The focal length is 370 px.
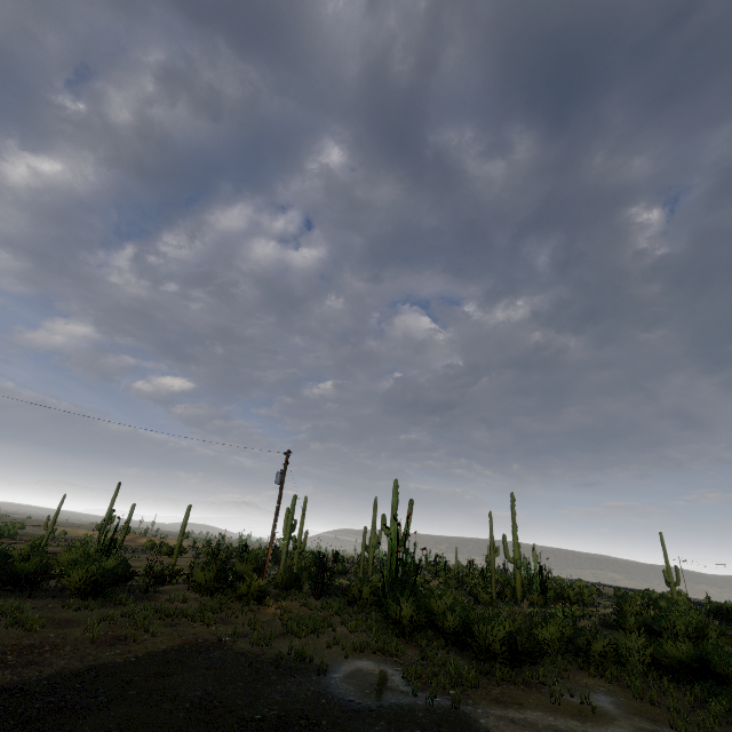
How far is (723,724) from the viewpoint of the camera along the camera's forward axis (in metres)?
9.99

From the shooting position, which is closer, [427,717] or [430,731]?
[430,731]

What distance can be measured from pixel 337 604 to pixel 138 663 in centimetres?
1272

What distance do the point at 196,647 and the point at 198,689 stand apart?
3.81 metres

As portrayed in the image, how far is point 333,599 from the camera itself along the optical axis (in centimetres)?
2141

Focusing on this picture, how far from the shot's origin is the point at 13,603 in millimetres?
13180

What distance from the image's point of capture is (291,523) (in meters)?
32.7

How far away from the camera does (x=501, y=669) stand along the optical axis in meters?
12.5

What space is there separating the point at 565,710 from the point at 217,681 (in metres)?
9.11

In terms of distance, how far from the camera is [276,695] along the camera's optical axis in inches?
329

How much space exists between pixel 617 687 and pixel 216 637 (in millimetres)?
13792

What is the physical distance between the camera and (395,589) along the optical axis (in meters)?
19.9

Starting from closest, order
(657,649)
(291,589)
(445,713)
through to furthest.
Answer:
(445,713) → (657,649) → (291,589)

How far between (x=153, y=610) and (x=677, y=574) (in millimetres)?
49852

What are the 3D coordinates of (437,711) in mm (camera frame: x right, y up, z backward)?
(1688, -8168, -8641)

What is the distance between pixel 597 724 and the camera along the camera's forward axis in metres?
9.09

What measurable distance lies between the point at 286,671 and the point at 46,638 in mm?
6919

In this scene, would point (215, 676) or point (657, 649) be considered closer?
point (215, 676)

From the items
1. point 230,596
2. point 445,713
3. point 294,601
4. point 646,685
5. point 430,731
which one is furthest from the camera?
point 294,601

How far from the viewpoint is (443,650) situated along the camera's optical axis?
48.3 feet

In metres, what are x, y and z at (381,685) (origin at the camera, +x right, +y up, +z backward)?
(0.42, -8.71, -9.98)

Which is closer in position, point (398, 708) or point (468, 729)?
point (468, 729)

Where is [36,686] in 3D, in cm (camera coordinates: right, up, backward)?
(-665, -647, -738)
